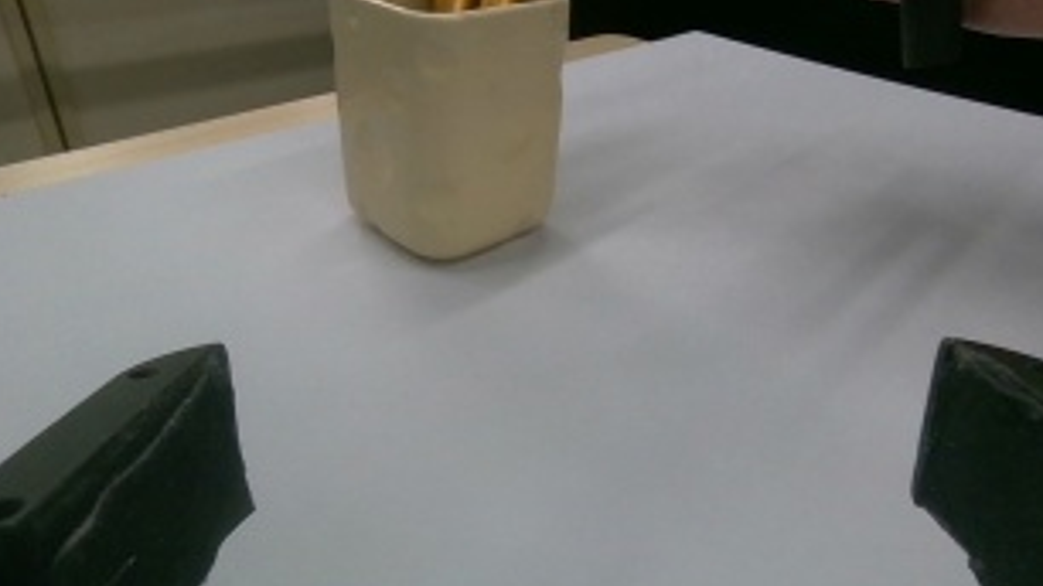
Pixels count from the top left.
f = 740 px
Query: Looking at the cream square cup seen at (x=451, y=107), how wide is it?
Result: 9.5 cm
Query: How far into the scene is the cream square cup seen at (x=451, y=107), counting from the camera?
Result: 28.7 cm
